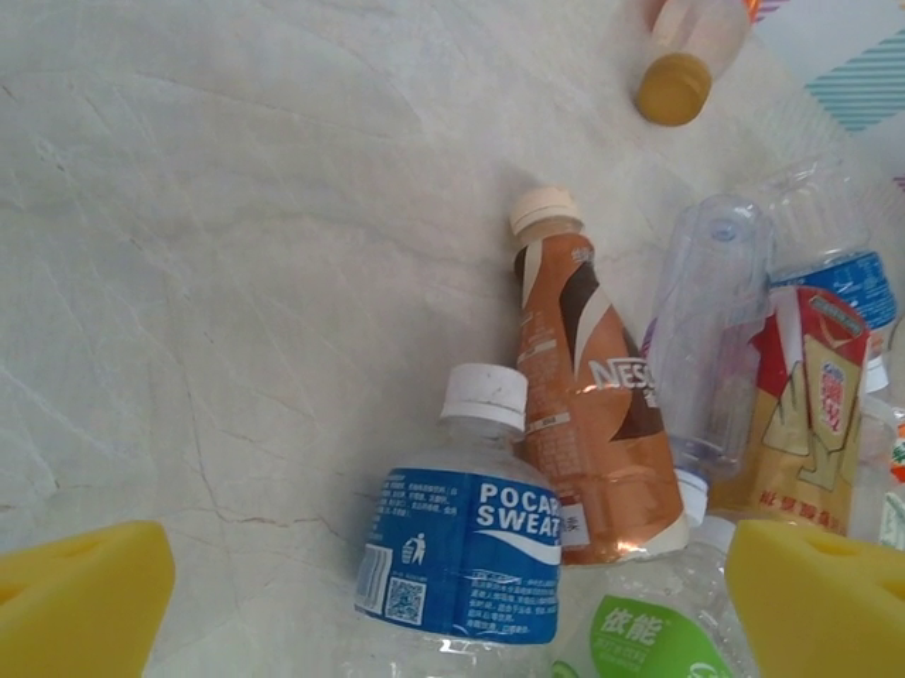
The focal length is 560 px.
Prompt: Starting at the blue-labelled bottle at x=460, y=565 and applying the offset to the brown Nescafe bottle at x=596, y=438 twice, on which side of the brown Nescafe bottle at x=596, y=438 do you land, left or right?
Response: right

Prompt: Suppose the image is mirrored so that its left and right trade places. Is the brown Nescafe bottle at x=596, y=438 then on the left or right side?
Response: left

